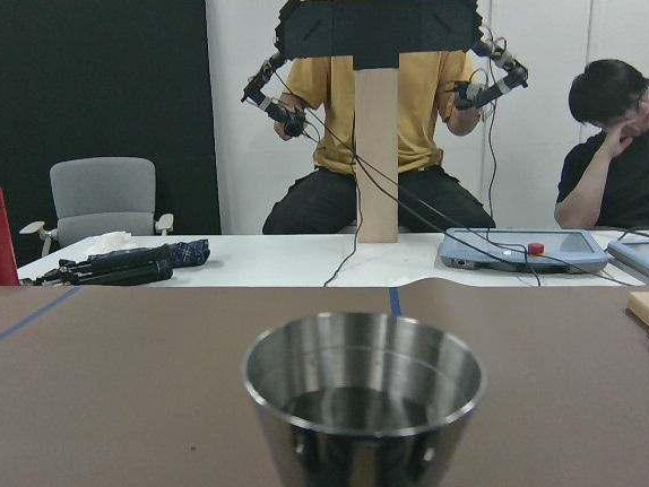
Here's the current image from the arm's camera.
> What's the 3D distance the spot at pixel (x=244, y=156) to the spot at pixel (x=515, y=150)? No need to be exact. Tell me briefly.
Just about 49 inches.
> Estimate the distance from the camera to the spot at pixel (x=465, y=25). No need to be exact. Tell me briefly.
About 44 inches.
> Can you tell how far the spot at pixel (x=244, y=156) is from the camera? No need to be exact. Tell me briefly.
Roughly 97 inches.
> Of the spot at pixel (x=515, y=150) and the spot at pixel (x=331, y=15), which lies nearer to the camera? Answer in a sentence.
The spot at pixel (x=331, y=15) is nearer the lens.
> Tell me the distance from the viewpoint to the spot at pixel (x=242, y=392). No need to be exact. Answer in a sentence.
I'd say 16 inches.
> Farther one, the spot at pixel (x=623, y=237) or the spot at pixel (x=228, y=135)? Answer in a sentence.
I'd go with the spot at pixel (x=228, y=135).
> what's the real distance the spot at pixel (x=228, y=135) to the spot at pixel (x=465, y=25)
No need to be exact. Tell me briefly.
Close to 60 inches.
